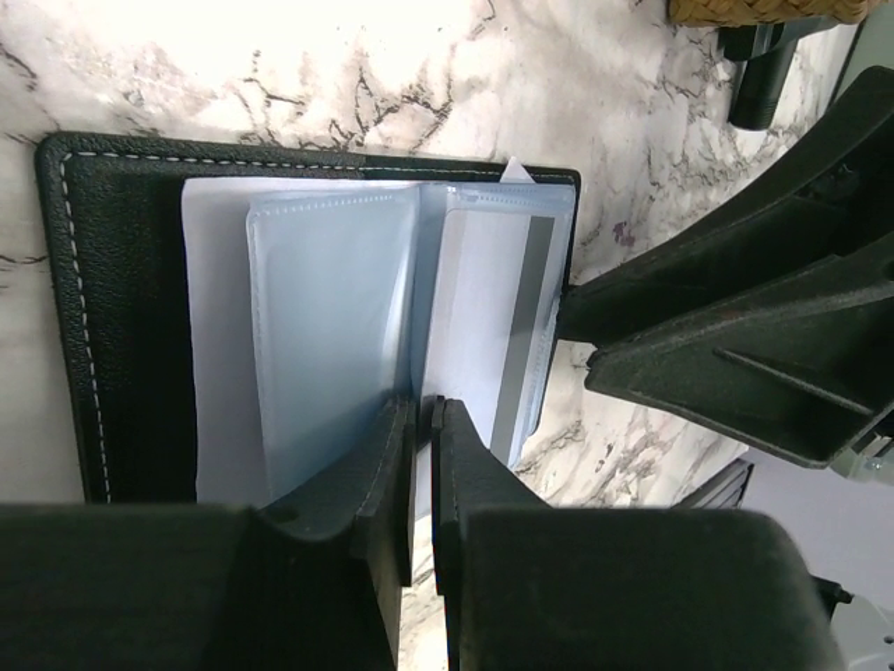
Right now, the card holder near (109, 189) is 9.0cm from the gripper tips.
